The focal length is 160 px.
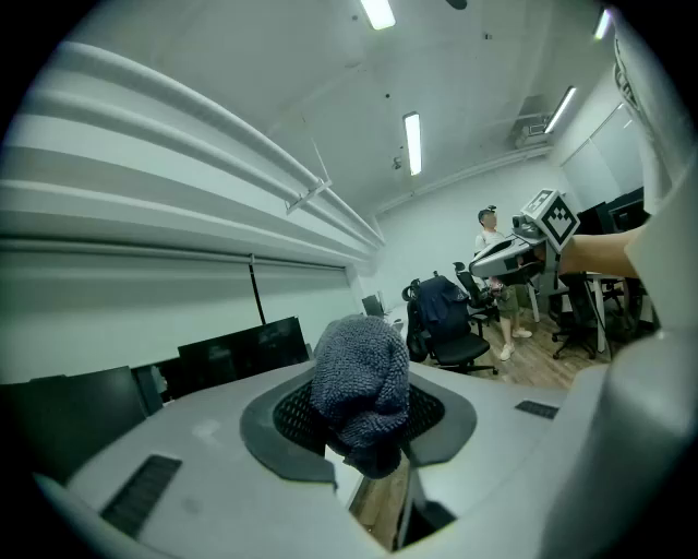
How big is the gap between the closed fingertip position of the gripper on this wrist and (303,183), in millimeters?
1134

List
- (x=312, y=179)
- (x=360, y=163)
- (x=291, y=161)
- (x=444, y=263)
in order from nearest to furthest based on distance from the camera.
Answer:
(x=291, y=161) < (x=312, y=179) < (x=360, y=163) < (x=444, y=263)

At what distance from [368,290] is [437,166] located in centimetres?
273.2

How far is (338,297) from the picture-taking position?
2275 mm

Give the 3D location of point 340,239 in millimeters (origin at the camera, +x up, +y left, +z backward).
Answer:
(535, 142, -2271)

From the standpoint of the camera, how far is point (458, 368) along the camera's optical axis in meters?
1.364

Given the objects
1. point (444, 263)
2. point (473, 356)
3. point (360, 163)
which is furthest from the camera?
point (444, 263)

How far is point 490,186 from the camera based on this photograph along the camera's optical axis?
2421 millimetres

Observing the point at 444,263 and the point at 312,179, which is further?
the point at 444,263

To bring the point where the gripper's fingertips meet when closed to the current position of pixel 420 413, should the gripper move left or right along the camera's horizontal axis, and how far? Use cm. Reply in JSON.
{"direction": "right", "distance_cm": 2.7}

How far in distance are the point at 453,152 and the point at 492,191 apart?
110.3cm

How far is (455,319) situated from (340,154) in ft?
8.180

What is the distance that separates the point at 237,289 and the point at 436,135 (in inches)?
125.81

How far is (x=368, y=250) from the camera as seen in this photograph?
10.741 ft

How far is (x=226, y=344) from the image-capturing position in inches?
19.99

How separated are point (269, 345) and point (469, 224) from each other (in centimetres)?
346.8

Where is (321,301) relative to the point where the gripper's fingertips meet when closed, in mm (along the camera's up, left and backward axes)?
(-228, 352, -1765)

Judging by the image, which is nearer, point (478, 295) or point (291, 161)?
point (291, 161)

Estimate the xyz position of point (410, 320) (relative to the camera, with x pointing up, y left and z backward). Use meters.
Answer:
(-0.443, -0.617, -1.617)

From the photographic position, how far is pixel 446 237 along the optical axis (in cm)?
278.9

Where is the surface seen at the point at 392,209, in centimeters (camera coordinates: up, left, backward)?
(145.5, -87.2, -328.4)

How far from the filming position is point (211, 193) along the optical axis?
71.2cm

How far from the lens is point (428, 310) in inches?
66.19

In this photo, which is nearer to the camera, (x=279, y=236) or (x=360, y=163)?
(x=279, y=236)

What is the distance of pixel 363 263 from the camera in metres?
3.201

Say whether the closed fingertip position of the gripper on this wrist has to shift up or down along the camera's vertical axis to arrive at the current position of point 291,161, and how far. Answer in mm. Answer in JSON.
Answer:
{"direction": "up", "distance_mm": 710}

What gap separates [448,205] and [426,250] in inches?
39.57
